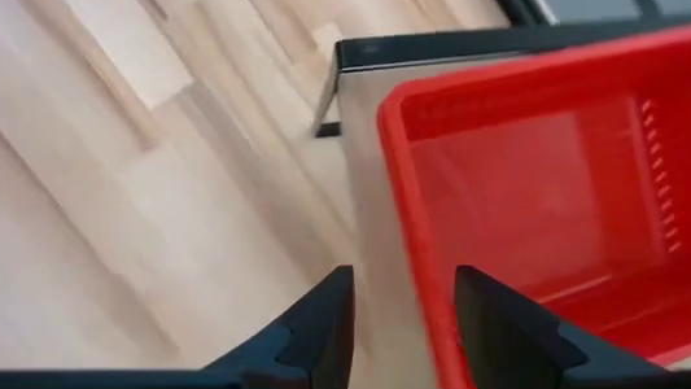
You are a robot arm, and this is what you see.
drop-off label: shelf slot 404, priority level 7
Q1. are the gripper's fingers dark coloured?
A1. yes, they're black

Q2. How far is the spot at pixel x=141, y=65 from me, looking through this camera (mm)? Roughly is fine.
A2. 333

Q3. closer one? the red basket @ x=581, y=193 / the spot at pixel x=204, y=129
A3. red basket @ x=581, y=193

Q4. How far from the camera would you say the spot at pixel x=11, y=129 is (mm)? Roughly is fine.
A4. 320

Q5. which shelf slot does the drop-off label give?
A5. slot 404

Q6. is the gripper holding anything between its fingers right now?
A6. no, nothing is gripped

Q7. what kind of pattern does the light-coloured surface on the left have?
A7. it has a wood grain look made of planks in different light brown and cream shades.

